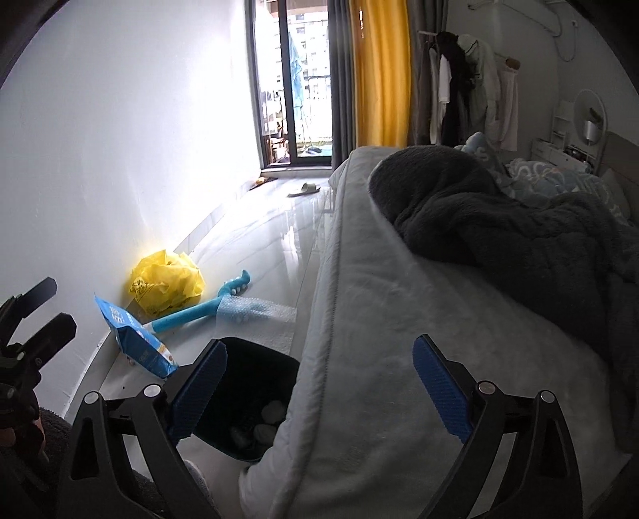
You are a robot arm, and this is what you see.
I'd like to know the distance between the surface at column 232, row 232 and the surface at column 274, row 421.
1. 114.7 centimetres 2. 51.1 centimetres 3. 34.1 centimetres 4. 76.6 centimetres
1.
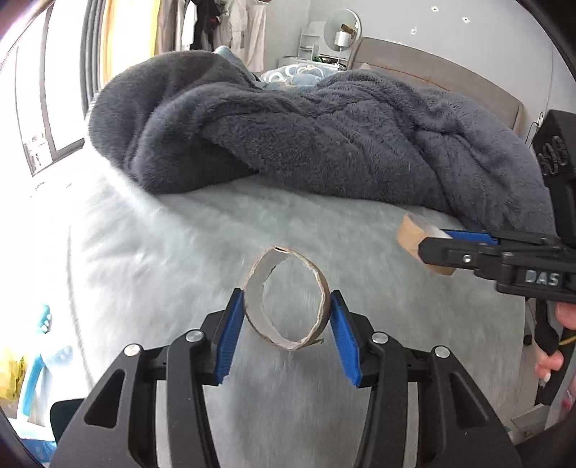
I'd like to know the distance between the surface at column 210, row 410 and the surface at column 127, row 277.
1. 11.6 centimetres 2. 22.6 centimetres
1.
